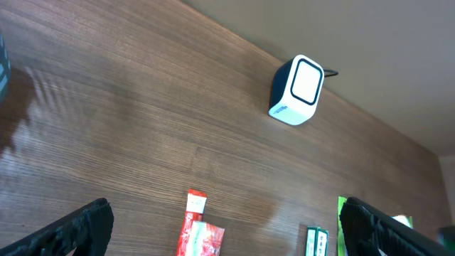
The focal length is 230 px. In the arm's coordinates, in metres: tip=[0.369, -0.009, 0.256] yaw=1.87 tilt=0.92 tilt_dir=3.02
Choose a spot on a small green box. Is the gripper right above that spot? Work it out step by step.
Small green box: at (316, 234)
Where the gripper would land: (133, 211)
Offset right in the image ~ 0.349 m
Offset up in the image ~ -0.038 m
Image right, in the arm's axes = (cos(yaw), sin(yaw)) = (cos(1.87), sin(1.87)) = (-0.295, 0.956)
Image up, in the arm's axes = (-sin(yaw), cos(yaw)) = (-0.956, -0.295)
Move = offset right * image right + offset up * image up = 0.349 * (-0.295, 0.956) + (-0.038) * (-0.956, -0.295) = (-0.067, 0.345) m
Goal = tip + move = (0.369, -0.009) + (-0.067, 0.345) = (0.302, 0.336) m
Distance to move = sqrt((-0.067)**2 + 0.345**2) = 0.351 m
Lined up (within 0.02 m)? 0.351 >= 0.02, so no
